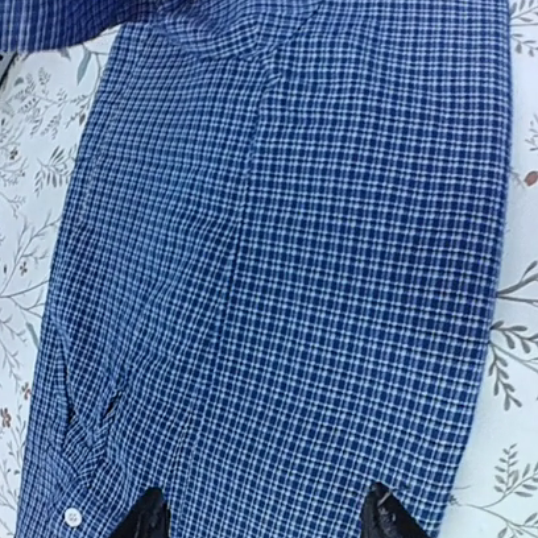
In the camera's view, shifting the gripper which way, right or left, would widen the sideways gap to the white button seen at (73, 514)?
right
After a top-bottom mirror of this image, would the white button seen at (73, 514) sit in the right or left half?
left
